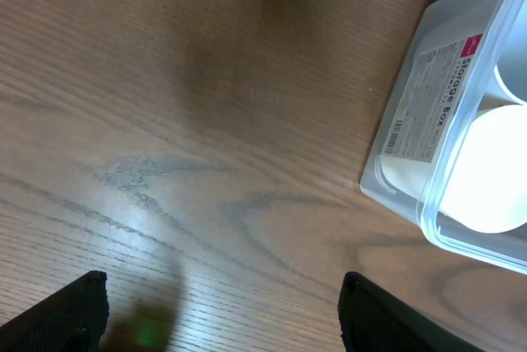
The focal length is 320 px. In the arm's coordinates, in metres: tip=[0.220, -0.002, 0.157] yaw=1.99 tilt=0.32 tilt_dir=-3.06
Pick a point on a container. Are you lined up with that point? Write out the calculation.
Container: pixel (419, 151)
Where the gripper would land: (198, 187)
Offset right in the picture ≈ 0.139 m
Offset up in the picture ≈ 0.036 m
Picture right, in the arm's axes = (cos(yaw), sin(yaw)) = (cos(1.99), sin(1.99)) = (-0.407, 0.913)
Picture up, in the arm's axes = (-sin(yaw), cos(yaw)) = (-0.913, -0.407)
Move = offset right × picture right + offset up × picture up = 0.139 × (-0.407, 0.913) + 0.036 × (-0.913, -0.407) = (-0.089, 0.112) m
Goal = tip + move = (0.220, -0.002) + (-0.089, 0.112) = (0.131, 0.110) m
Length of the move = √((-0.089)² + 0.112²) = 0.143 m
Lined up (within 0.02 m)? 0.143 ≥ 0.02, so no
